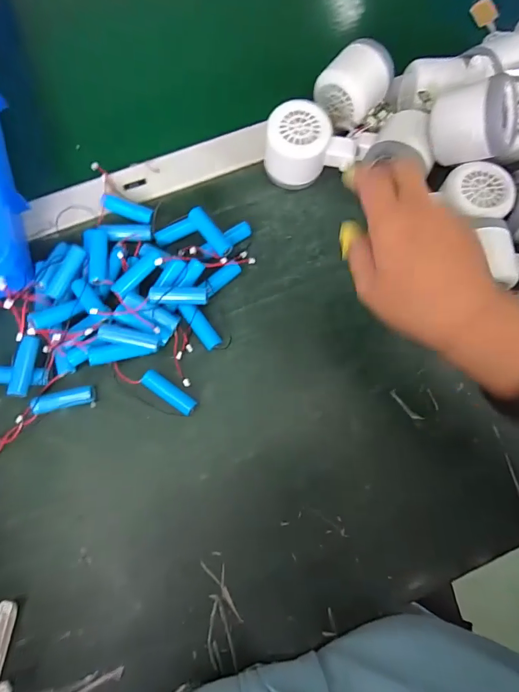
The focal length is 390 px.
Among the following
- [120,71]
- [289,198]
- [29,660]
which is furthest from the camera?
[120,71]

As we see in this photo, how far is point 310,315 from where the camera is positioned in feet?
1.159

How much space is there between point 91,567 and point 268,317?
0.249 metres

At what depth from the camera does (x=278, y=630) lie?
292mm

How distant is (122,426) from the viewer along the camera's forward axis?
33.3 centimetres

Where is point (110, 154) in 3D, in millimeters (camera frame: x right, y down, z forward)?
(-210, -270, 548)

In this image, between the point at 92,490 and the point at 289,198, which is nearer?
the point at 92,490

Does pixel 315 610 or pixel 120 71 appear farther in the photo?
pixel 120 71

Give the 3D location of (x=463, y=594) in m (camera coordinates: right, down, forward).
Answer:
(0.526, 0.640, 1.001)

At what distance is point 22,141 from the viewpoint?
18.66 inches

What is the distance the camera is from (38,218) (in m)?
0.377

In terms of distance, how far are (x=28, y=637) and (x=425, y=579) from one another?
11.70 inches

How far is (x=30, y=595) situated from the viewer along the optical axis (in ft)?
0.965

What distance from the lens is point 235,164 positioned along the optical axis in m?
0.395

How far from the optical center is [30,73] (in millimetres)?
480

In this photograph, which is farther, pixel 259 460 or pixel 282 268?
pixel 282 268

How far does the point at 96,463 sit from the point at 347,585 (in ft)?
0.726

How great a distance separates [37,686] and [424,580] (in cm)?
29.2

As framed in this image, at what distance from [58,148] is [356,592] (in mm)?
592

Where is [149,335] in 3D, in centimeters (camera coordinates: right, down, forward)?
(-9.4, -0.9, 33.2)

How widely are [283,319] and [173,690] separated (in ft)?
0.962

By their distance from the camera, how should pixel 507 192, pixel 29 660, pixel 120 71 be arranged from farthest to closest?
pixel 120 71 > pixel 507 192 > pixel 29 660

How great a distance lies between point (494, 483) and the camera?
0.316 m
